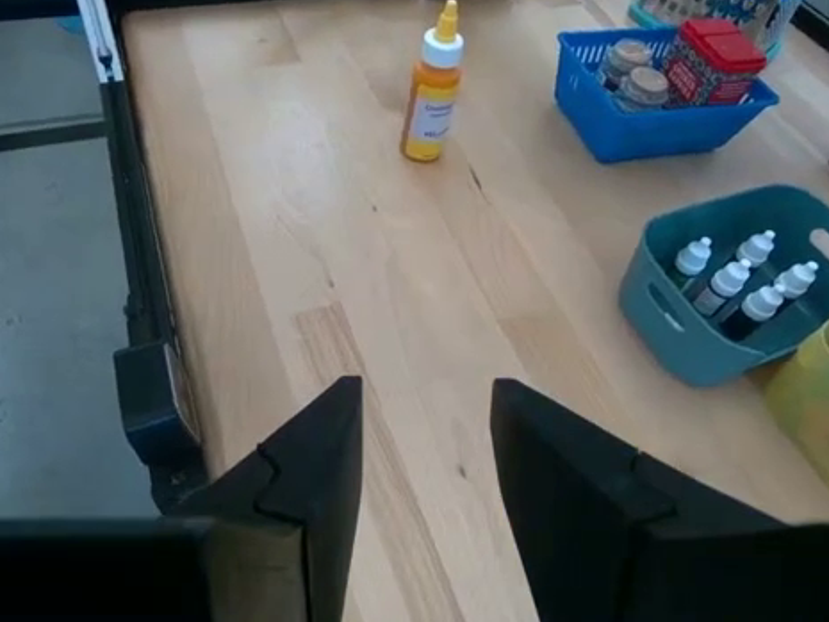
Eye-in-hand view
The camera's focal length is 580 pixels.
### If you rotated the image a half turn, which side of the orange bottle at pixel (443, 49) would the small white bottle at pixel (731, 275) be on, left or right? Format: JSON
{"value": "left"}

### Someone who gets it right says the small white bottle at pixel (731, 275) is on which side of the gripper in the camera view, left or right? Format: JSON
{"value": "right"}

### If someone who confuses left with right were asked to point at the object on the right here, which would they point at, the orange bottle at pixel (443, 49) or the white cap at pixel (756, 248)? Format: JSON
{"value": "the orange bottle"}

### Would the white cap at pixel (756, 248) get closer to the centre if the camera's view shifted left? Format: JSON
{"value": "no"}

